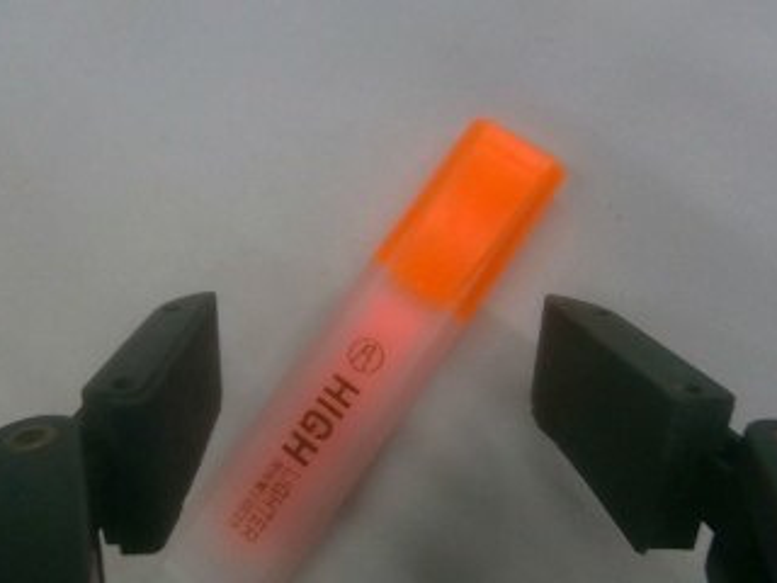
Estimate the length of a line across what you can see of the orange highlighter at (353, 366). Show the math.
Real size ≈ 2.4 cm
Edges: (316, 340), (409, 406)
Size in the image = √((409 − 316)² + (406 − 340)²) = 114 px
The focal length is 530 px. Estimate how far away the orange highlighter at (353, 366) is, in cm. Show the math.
Distance = focal length × real size / size in the image = 530 × 2.4 / 114 = 11.2 cm
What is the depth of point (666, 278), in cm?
11.7
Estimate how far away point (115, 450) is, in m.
0.064
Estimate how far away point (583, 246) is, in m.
0.120
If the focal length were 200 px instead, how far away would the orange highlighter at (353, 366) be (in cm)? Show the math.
Distance = focal length × real size / size in the image = 200 × 2.4 / 114 = 4.2 cm
